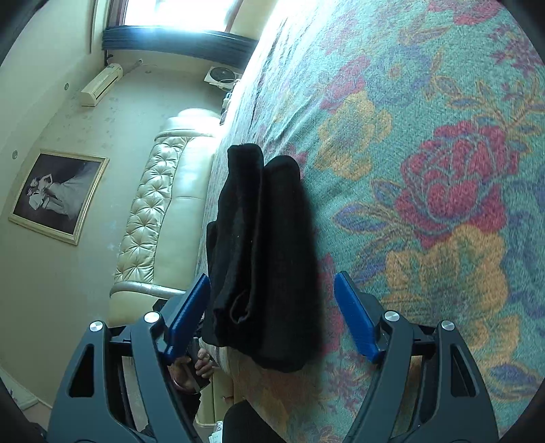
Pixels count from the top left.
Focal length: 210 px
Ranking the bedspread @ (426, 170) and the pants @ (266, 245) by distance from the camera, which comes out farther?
pants

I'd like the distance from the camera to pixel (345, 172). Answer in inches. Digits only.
5.5

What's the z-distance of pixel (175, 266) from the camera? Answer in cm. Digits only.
119.1

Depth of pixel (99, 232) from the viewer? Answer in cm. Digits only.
133.0

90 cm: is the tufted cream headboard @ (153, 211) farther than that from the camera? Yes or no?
Yes.

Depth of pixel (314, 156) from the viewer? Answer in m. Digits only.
0.183

